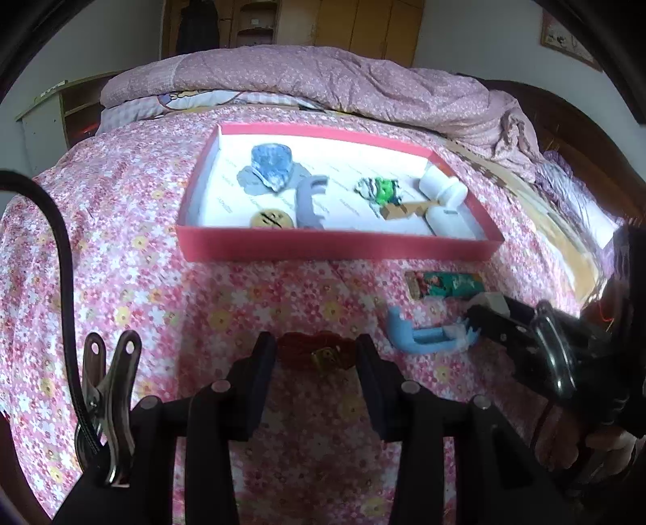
Question: Tell me whether the grey hook at pixel <308, 199> is closer to the camera than the rumpled quilt at pixel <324, 81>. Return a boolean.
Answer: true

Question: Tell me whether the brass clasp at pixel <318, 352> is closer to the camera than the teal lighter at pixel <443, 284>. Return a boolean.
Answer: true

Question: Tell me whether the spot at pixel <178, 250> is closer to the camera than the spot at pixel <424, 124>. Return a boolean.
Answer: true

Question: Tell me whether the red tray at pixel <335, 244> is closer to the camera than the spot at pixel <393, 409>. Return a boolean.
Answer: false

Question: Tell me whether the spot at pixel <105, 318> is closer to the camera than the white plug adapter at pixel <490, 302>. Return a boolean.
Answer: true

Question: Tell me whether the spot at pixel <382, 244> is closer to the camera than the spot at pixel <135, 387>. Return a boolean.
Answer: false

